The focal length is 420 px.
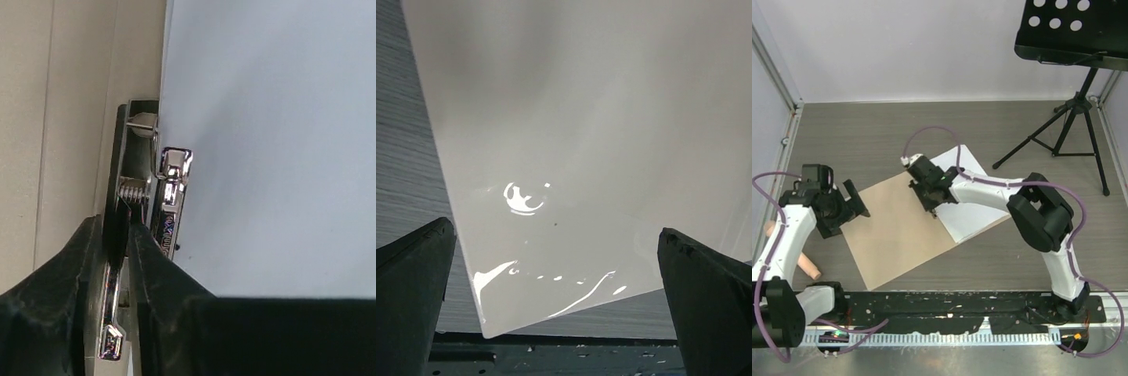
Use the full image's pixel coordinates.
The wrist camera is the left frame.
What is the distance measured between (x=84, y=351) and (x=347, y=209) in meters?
0.122

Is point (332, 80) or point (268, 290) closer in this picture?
point (332, 80)

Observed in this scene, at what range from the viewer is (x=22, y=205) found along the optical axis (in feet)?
0.488

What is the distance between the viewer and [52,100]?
13.8cm

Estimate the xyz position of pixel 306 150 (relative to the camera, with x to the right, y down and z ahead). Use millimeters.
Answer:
(41, -13, 155)

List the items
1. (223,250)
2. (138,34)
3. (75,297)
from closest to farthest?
(75,297) < (138,34) < (223,250)

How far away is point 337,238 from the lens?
16.8cm

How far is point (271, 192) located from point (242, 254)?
0.089 feet

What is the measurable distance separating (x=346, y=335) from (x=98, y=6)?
12.6 cm

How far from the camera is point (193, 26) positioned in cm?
13.6

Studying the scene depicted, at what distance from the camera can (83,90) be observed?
138 mm

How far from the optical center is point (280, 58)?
143 mm

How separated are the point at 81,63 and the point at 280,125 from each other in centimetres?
7.2

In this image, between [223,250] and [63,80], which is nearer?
[63,80]

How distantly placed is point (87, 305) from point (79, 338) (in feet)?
0.045

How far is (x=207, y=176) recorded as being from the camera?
0.503 feet

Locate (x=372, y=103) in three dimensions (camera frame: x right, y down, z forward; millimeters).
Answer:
(62, -29, 152)

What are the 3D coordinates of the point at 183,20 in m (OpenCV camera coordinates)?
(-0.002, -0.055, 0.135)

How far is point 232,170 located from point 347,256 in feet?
0.192

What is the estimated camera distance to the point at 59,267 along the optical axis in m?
0.093

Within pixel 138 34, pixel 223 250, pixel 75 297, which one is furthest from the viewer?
pixel 223 250

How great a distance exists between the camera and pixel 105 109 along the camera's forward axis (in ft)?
0.464
